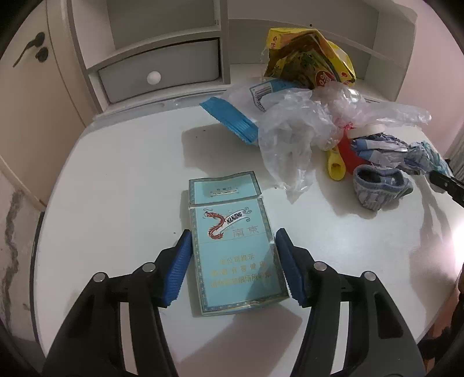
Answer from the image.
[request] If the arm must stay on the far side of the light blue Nanjing cigarette pack from the small knitted sock near column 379, row 186, which side of the light blue Nanjing cigarette pack should it be on, right or left?
[reply] left
[request] Turn the image upside down: which of the light blue Nanjing cigarette pack or the blue-striped pouch would now appear lower?
[reply] the blue-striped pouch
[request] Suppose two copies of the drawer near column 157, row 75 slid sideways at the same speed in opposite directions. Which way, right or left, is the one that exits the photo last going?
[reply] right
[request] Using column numbers that increase to the right, is the column of the small knitted sock near column 379, row 186 the smaller number compared with the light blue Nanjing cigarette pack?
[reply] no
